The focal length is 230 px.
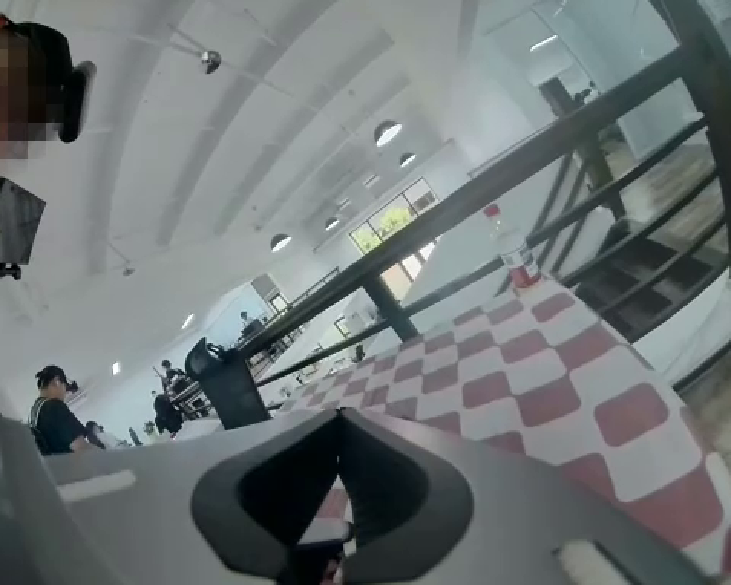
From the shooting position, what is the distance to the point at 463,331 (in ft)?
2.00

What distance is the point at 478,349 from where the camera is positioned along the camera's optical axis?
507mm

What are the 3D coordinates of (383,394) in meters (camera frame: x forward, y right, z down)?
(0.590, 0.053, 0.272)

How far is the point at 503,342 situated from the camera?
18.58 inches

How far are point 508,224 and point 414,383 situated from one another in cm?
43.3

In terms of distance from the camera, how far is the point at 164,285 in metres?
3.85

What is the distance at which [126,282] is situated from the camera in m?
3.28

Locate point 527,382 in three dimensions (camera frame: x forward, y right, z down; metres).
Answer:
(0.347, 0.283, 0.152)

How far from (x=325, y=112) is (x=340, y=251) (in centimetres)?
332.3

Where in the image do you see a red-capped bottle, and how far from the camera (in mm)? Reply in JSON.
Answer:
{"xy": [514, 259], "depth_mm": 482}

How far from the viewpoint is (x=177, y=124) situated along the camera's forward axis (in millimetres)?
2172

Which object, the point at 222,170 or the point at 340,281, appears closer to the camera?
the point at 340,281

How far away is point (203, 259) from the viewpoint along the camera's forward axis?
4577 millimetres

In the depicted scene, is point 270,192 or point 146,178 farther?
point 270,192

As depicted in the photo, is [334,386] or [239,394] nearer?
[334,386]

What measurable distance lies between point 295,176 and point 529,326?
573.1 centimetres

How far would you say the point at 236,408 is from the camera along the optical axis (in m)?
1.04

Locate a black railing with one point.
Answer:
(572, 144)

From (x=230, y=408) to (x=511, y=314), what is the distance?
1342 millimetres
